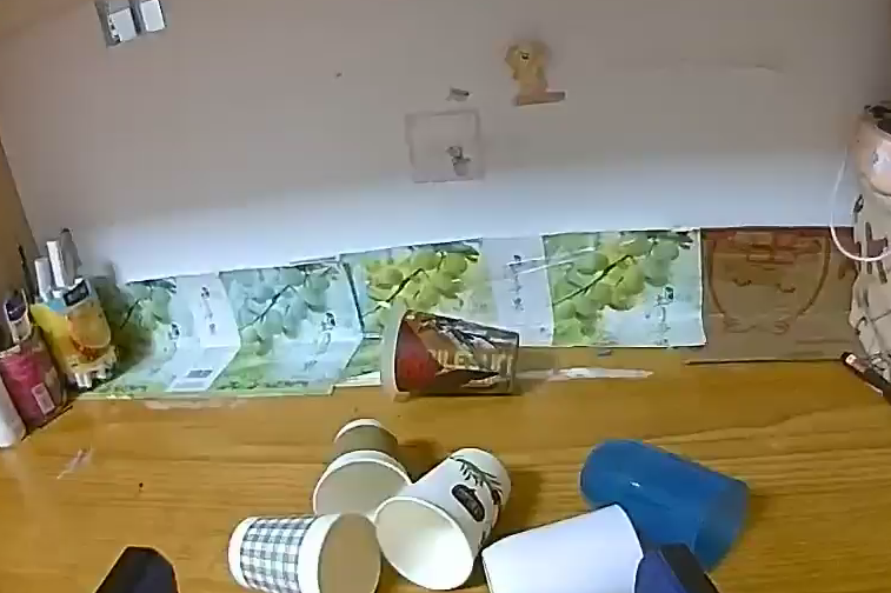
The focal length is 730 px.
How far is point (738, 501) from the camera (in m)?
0.414
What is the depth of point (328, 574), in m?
0.428
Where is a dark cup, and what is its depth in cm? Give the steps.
Location: (454, 352)
Edge pixels: (384, 351), (517, 360)
Size in pixels = sqrt((517 - 384)^2 + (360 - 351)^2) = 133 px
Physical size ≈ 11.5 cm
Depth = focal length * physical size / size in pixels = 730 * 11.5 / 133 = 63.1 cm
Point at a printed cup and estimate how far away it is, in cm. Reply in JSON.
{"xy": [443, 517], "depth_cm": 43.5}
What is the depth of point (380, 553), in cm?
50.1
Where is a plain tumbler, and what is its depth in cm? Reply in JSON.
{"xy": [564, 570], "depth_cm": 39.4}
